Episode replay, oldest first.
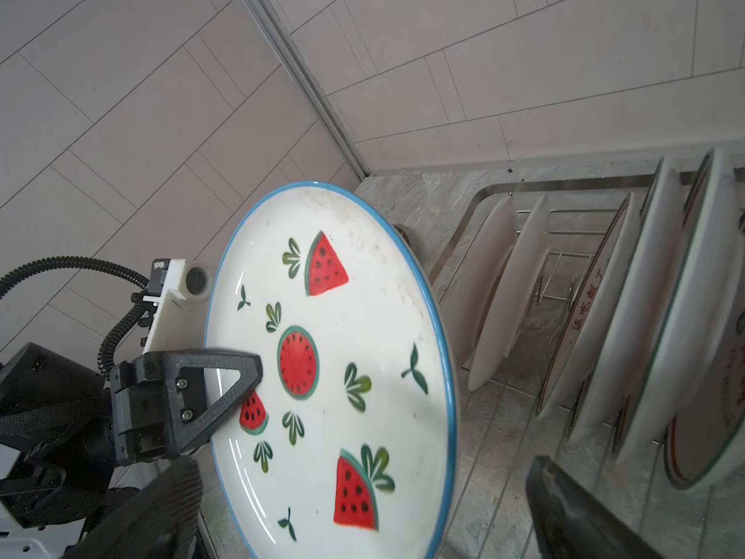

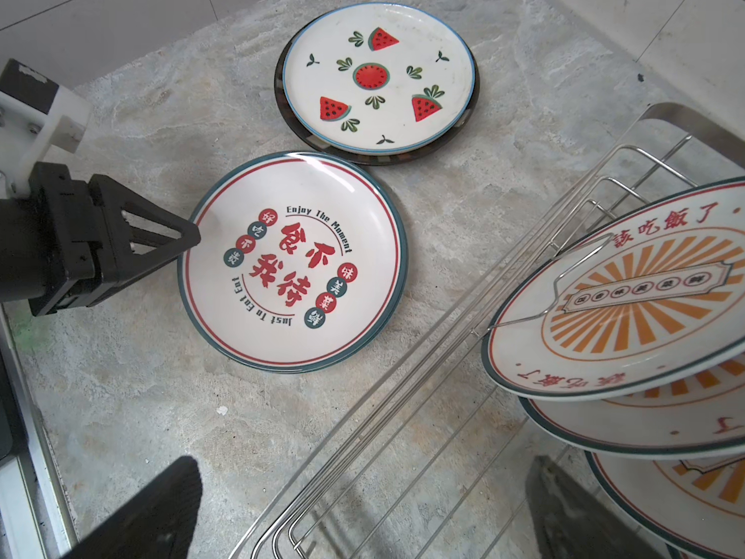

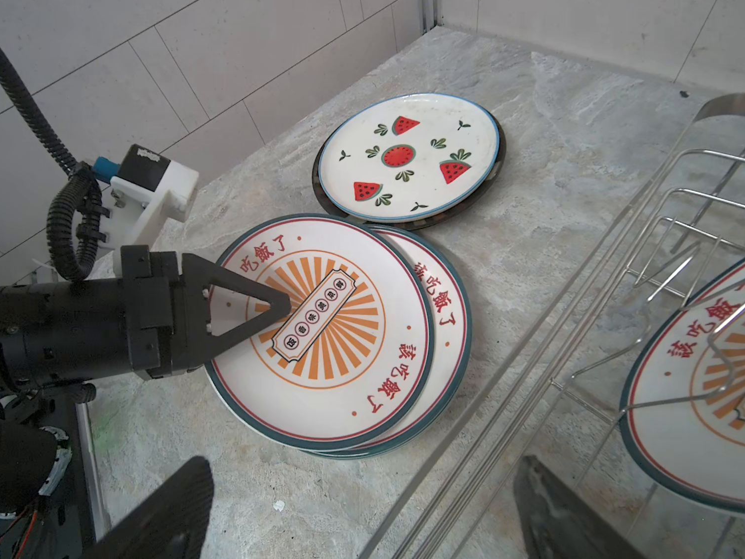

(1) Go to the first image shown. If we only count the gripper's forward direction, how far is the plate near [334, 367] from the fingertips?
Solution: 0.080m
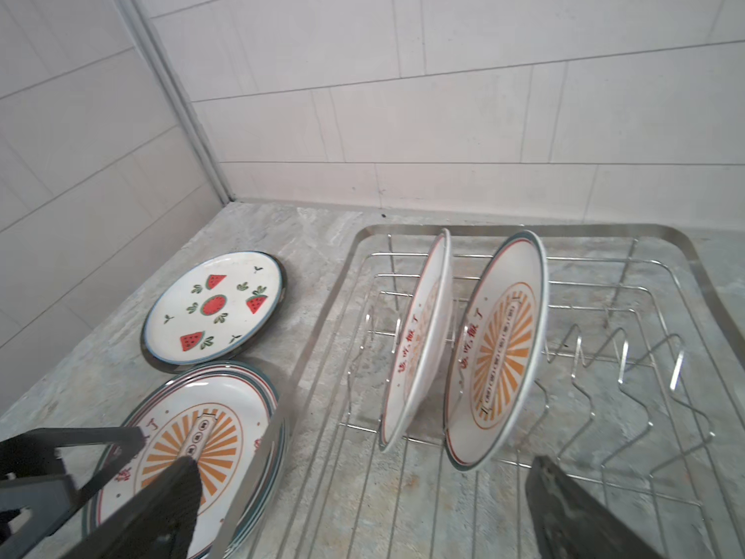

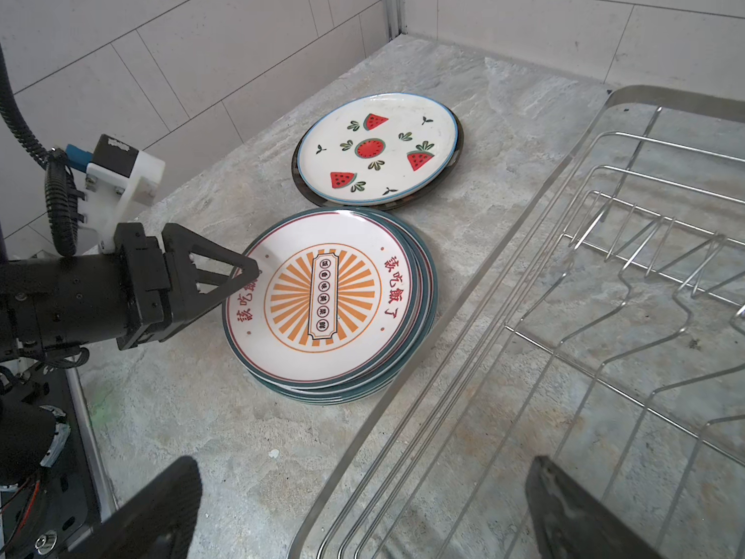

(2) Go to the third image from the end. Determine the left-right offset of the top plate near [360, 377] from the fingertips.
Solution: Right by 0.007m
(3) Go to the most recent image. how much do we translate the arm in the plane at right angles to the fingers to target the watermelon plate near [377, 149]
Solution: Right by 0.035m and up by 0.038m
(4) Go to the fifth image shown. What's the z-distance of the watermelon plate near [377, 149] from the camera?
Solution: 0.441m
